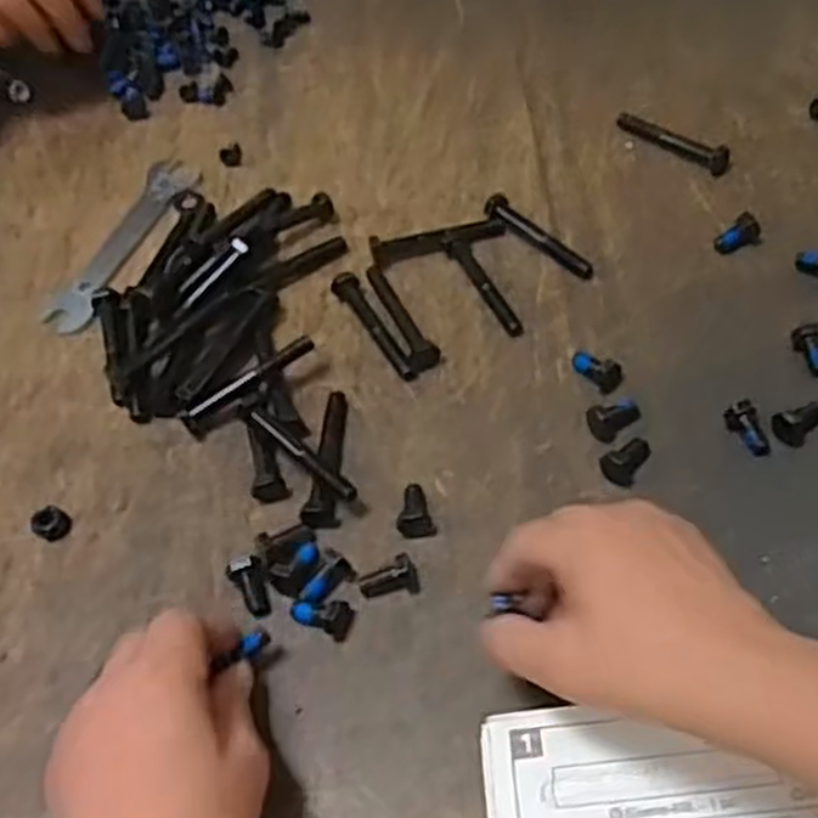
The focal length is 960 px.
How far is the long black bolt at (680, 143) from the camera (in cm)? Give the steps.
Opposite edges: (620, 113), (730, 167)
Actual size: about 7.8 cm
Size in the image = sqrt((730 - 620)^2 + (167 - 113)^2) = 123 px
Depth = focal length * actual size / size in the image = 960 * 7.8 / 123 = 60.9 cm
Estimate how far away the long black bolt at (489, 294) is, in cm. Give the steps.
Opposite edges: (450, 239), (523, 334)
Actual size: about 6.8 cm
Size in the image = sqrt((523 - 450)^2 + (334 - 239)^2) = 120 px
Depth = focal length * actual size / size in the image = 960 * 6.8 / 120 = 54.4 cm
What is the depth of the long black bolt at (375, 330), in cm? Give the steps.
Opposite edges: (336, 277), (416, 377)
Actual size: about 7.2 cm
Size in the image = sqrt((416 - 336)^2 + (377 - 277)^2) = 128 px
Depth = focal length * actual size / size in the image = 960 * 7.2 / 128 = 54.0 cm
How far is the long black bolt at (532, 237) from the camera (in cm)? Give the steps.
Opposite edges: (487, 200), (590, 280)
Actual size: about 7.7 cm
Size in the image = sqrt((590 - 487)^2 + (280 - 200)^2) = 130 px
Depth = focal length * actual size / size in the image = 960 * 7.7 / 130 = 56.9 cm
